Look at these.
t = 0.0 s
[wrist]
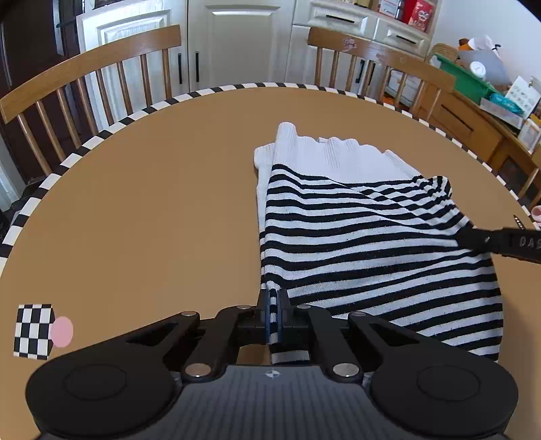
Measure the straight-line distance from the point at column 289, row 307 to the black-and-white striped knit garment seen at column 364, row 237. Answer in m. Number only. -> 0.133
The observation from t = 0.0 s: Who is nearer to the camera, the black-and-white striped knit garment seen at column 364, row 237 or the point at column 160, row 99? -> black-and-white striped knit garment seen at column 364, row 237
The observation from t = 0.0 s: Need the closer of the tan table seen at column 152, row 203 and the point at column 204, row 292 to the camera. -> point at column 204, row 292
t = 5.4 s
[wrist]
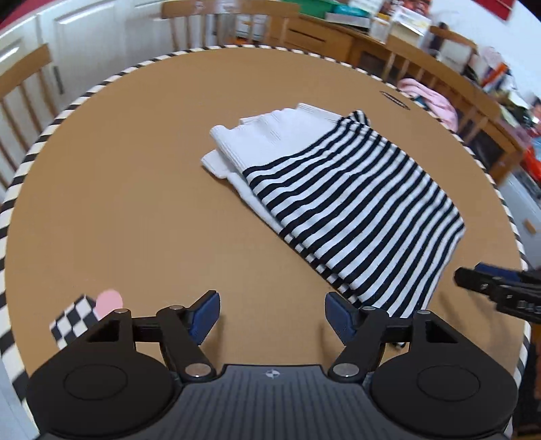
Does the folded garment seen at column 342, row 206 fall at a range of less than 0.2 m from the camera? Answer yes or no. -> no
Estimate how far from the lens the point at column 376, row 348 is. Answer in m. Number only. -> 0.068
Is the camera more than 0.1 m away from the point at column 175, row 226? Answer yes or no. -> yes
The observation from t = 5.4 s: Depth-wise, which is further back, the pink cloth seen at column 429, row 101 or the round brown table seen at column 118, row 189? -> pink cloth
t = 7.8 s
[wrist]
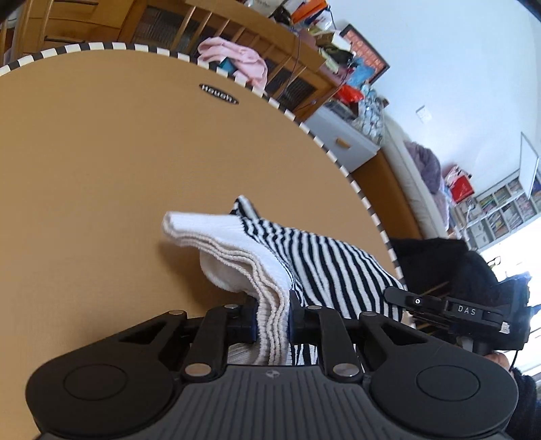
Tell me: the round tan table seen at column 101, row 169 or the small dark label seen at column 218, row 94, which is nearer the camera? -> round tan table
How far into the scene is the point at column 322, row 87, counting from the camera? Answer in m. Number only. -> 0.807
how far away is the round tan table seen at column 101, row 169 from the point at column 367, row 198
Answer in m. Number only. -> 1.379
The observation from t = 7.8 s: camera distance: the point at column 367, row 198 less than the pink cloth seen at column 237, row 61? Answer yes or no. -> no
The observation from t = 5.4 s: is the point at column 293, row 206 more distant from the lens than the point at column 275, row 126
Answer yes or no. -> no
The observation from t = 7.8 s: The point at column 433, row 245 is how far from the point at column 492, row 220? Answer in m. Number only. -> 2.757
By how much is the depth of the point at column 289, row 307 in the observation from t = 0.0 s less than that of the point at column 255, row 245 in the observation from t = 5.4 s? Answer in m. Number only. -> 0.125
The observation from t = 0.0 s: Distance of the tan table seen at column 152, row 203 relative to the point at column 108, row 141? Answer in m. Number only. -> 0.176
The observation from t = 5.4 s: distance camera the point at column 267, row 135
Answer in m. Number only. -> 0.309
